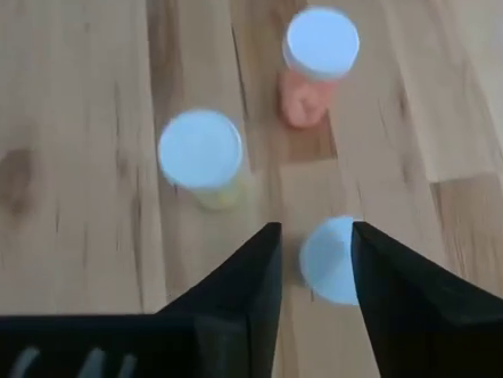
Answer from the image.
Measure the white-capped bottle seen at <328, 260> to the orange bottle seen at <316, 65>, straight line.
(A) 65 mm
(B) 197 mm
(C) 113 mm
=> A
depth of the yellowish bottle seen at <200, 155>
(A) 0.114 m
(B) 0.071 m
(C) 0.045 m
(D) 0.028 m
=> A
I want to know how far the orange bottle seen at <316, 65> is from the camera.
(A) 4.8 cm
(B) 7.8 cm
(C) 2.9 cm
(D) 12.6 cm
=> D
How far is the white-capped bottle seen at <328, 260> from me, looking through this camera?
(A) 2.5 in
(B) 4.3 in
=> B
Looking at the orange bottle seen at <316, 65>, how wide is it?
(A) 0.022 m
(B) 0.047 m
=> A
